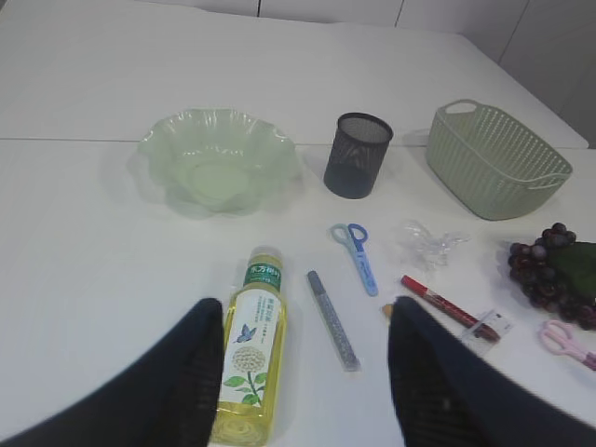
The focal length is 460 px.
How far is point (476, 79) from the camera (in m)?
1.13
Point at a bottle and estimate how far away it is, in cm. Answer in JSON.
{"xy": [249, 358], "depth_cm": 40.4}
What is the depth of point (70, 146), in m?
0.67
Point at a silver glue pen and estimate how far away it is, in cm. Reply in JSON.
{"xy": [332, 319], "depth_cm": 51.4}
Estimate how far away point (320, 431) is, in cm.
43.1
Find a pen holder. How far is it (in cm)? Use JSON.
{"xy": [358, 168], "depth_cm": 66.3}
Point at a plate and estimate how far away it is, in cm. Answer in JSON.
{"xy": [220, 168], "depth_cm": 68.9}
